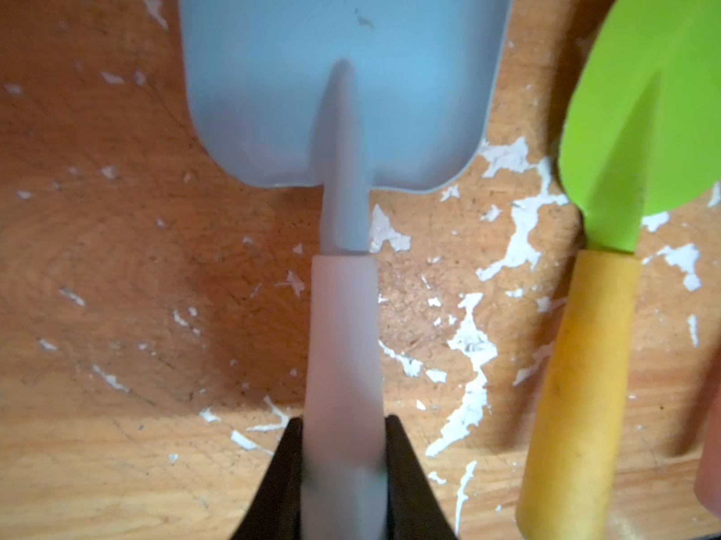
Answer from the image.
Query: How far is pixel <478, 161> from me, looking through this camera? Tell me briefly.
Result: Somewhere near 9.3 cm.
Query: Looking at this photo, is pixel <125, 85> farther from the camera than pixel <452, 190>? (Y/N)
Result: N
Query: Tell me the distance between pixel <95, 459> and pixel <385, 452>. Tell me briefly.
Result: 9.5 cm
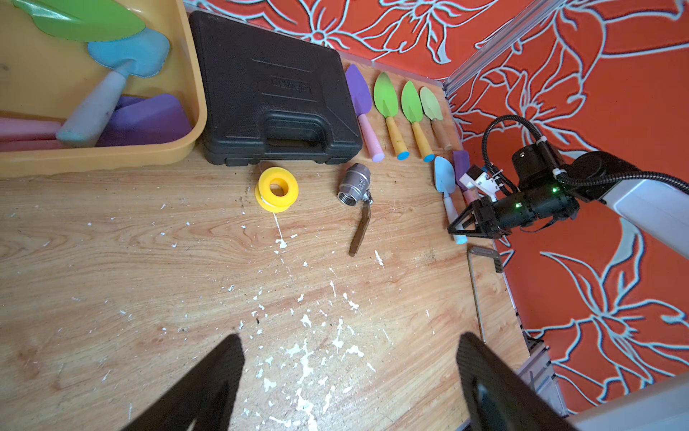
Query: How far is pixel <78, 196> from me, looking through this camera? Tell me briefly.
Result: Somewhere near 25.6 cm.
Query: Looking at this photo, is pixel <314, 367> farther from the camera than pixel <171, 378>? (Y/N)
Result: Y
Query: Tell me the distance between pixel <539, 128> and pixel <398, 243>. Tell me briefly.
Result: 47.0 cm
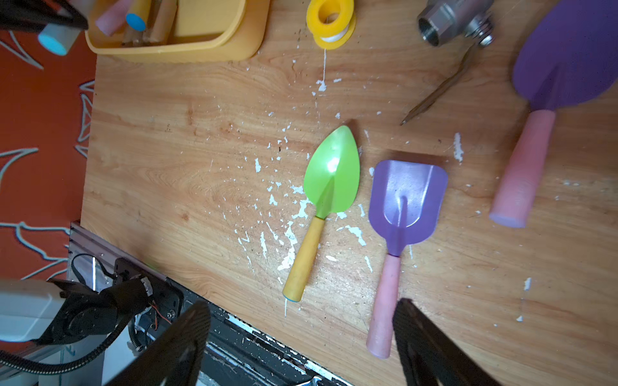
Query: How far is pixel <203, 260> from me, looking through this camera? Tell me briefly.
Result: Somewhere near 37.8 cm.
Query: Looking at this photo, is pixel <48, 207> farther from the camera than pixel <290, 86>? (Y/N)
Result: Y
Query: Tell me the distance between pixel <300, 27> and pixel <357, 141>. Tell me briefly.
Result: 17.4 cm
